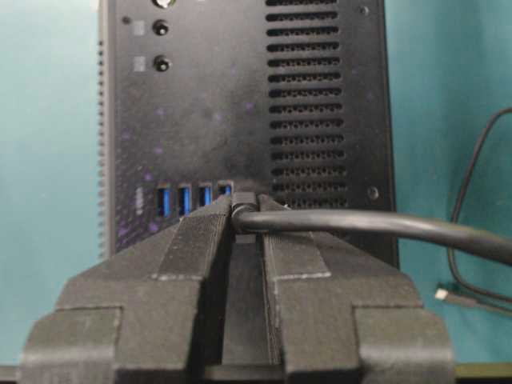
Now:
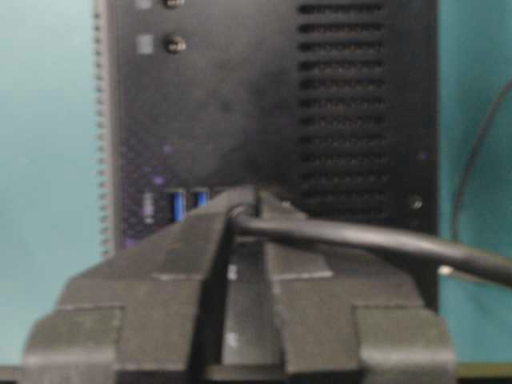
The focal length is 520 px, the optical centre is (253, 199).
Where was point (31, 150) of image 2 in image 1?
[50, 187]
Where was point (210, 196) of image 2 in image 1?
[193, 191]
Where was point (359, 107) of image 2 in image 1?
[321, 112]
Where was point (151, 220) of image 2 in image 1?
[141, 211]
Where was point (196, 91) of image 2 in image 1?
[181, 101]
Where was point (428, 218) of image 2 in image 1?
[386, 207]
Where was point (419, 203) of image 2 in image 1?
[376, 194]
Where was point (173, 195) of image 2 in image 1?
[161, 190]
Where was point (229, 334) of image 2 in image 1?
hidden
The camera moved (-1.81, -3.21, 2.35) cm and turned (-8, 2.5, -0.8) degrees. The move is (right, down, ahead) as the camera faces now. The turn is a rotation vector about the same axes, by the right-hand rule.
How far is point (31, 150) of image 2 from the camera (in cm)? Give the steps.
Same point in image 1: (50, 187)
Lens distortion: small
Without the rotation = (50, 187) rotated by (8, -2.5, 0.8) degrees = (21, 110)
Shift in y = 110 - 150 = -40 px
Pixels from centre = 110 - 199 = -89 px
Depth = (focal length × move down - pixels from centre × move ahead) / shift = (520 × (-3.21) - (-89) × 2.35) / (-40) = (-1669.2 - (-209.15)) / (-40) = -1460.05 / (-40) = 36.5 cm
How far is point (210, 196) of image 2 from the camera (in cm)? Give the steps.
Same point in image 1: (193, 191)
Lens distortion: small
Without the rotation = (193, 191) rotated by (8, -2.5, 0.8) degrees = (170, 116)
Shift in y = 116 - 196 = -80 px
Pixels from centre = 116 - 199 = -83 px
Depth = (focal length × move down - pixels from centre × move ahead) / shift = (520 × (-3.21) - (-83) × 2.35) / (-80) = (-1669.2 - (-195.05)) / (-80) = -1474.15 / (-80) = 18.4 cm
